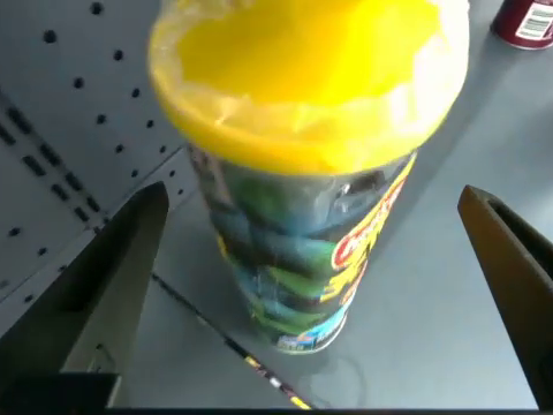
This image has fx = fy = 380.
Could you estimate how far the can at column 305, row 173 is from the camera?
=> about 80 mm
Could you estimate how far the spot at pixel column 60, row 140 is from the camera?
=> about 207 mm
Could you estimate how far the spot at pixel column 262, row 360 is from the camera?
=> about 251 mm
